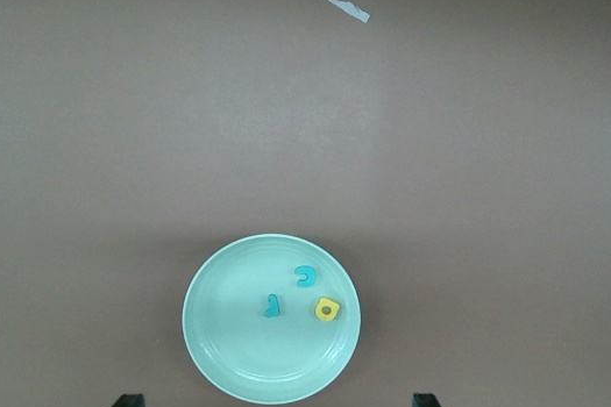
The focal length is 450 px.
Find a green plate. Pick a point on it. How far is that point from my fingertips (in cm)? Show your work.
Where the fingertips would meet: at (280, 403), depth ≈ 16.4 cm
Green plate: at (277, 358), depth ≈ 52.6 cm
Forward = object depth - fingertip depth = 52.6 - 16.4 = 36.2 cm
Right of the fingertips ≈ -2.6 cm
Down from the fingertips ≈ 8.5 cm
Straight-line distance = √(forward² + right² + down²) = √(36.2² + (-2.6)² + 8.5²) = 37.3 cm
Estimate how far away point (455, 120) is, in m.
0.507
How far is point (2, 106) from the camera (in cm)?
47.8
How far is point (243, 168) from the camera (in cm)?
50.1
